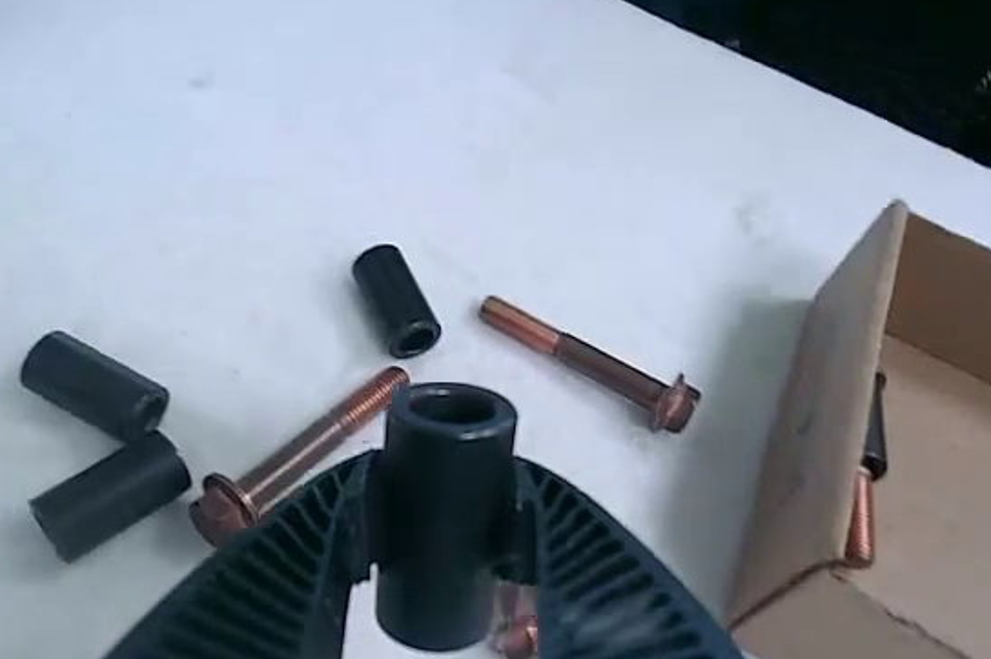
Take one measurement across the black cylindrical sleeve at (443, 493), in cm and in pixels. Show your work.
Actual size ≈ 4.2 cm
Endpoints: (437, 651), (448, 383)
Size in the image = √((448 − 437)² + (651 − 383)²) = 268 px
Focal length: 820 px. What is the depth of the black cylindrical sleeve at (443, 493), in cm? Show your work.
Depth = focal length × actual size / size in the image = 820 × 4.2 / 268 = 12.9 cm
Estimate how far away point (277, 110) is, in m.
0.317
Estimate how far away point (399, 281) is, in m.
0.255
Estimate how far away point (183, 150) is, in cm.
29.1
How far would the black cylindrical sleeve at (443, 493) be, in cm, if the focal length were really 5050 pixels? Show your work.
Depth = focal length × actual size / size in the image = 5050 × 4.2 / 268 = 79.1 cm
